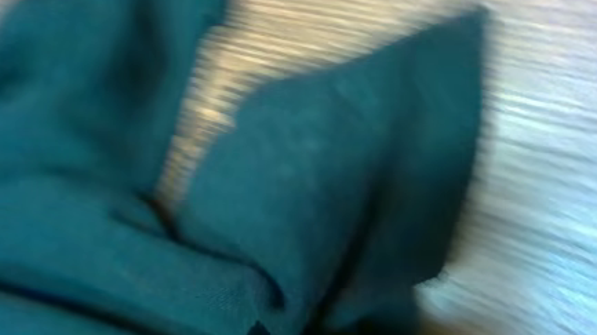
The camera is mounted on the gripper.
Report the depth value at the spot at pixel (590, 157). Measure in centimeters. roughly 11.3 centimetres
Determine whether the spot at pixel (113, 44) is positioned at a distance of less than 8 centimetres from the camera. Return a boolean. false
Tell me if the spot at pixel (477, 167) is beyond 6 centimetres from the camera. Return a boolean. true
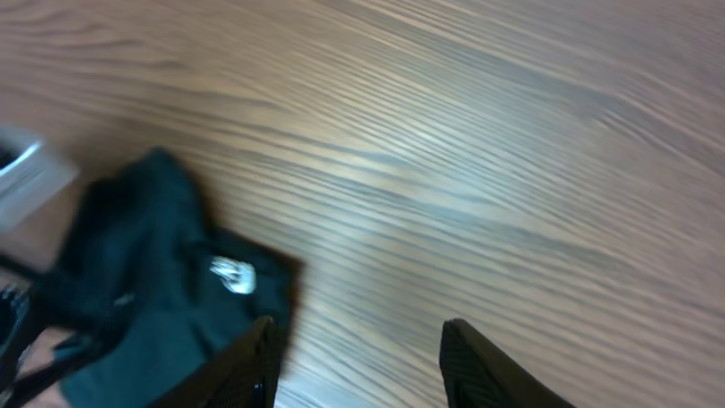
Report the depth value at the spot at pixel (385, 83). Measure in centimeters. roughly 27.1 centimetres
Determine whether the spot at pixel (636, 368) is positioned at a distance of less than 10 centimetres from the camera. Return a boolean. false
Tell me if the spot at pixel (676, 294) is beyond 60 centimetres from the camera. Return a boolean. false
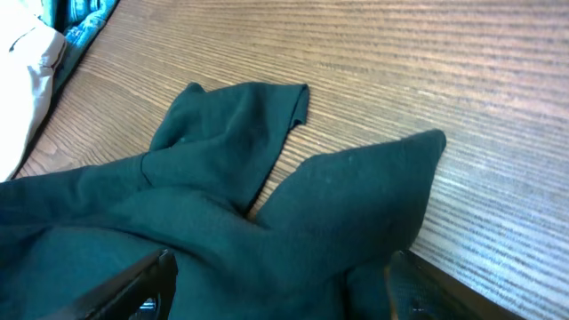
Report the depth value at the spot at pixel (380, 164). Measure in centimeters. roughly 15.0 centimetres
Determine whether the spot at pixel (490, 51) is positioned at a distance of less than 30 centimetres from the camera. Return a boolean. true
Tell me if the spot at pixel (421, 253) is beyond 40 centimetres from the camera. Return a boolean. false
